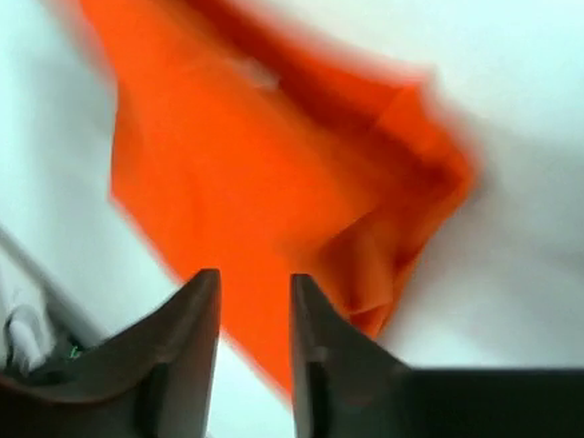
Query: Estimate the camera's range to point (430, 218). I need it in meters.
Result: About 0.228 m.
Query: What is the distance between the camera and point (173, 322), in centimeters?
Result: Approximately 10.2 cm.
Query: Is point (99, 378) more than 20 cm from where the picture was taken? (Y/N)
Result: N
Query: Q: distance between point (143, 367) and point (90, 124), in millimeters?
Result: My estimate is 403 mm.
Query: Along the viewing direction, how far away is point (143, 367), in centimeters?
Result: That's 7.9 cm.
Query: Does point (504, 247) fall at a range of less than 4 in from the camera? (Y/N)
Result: N
